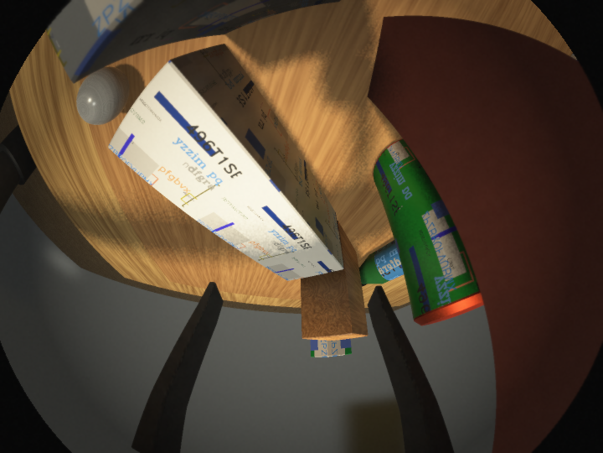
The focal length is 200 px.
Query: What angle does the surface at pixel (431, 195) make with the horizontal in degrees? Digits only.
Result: 90
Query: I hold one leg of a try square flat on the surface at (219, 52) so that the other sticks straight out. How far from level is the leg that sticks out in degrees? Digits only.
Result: 0
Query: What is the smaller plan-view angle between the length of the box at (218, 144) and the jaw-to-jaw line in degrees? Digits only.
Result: 62
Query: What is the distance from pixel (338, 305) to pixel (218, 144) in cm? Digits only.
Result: 15.2
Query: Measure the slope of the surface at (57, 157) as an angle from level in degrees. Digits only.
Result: 0
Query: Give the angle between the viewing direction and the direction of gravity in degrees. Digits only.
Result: 55
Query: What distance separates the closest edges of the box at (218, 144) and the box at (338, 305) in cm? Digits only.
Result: 1.4
